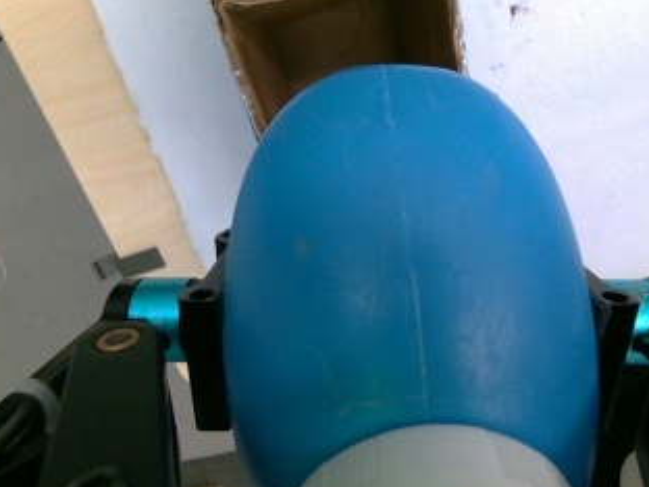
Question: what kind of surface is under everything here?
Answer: it looks like a white surface with a strip of light wood showing along its left side.

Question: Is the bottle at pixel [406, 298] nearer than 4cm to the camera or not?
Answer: no

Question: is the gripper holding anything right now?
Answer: yes, it's holding a smooth, rounded blue object with a whitish part at the near end.

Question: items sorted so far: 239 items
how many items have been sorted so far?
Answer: 239 items

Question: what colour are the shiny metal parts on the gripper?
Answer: they're a bright teal colour.

